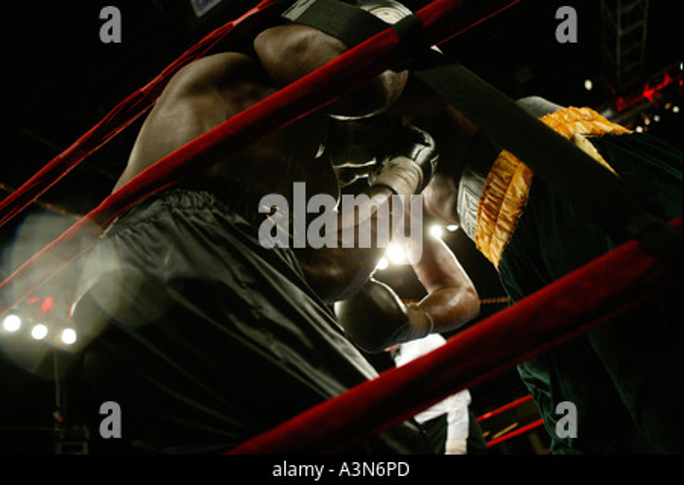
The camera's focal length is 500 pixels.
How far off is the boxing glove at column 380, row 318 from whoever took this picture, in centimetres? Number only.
136.1
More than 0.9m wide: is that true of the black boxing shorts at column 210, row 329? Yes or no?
No
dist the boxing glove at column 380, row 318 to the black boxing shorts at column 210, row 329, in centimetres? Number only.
60.3
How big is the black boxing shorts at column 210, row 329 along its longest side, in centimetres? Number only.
68.2
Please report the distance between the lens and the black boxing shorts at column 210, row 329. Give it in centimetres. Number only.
86.3
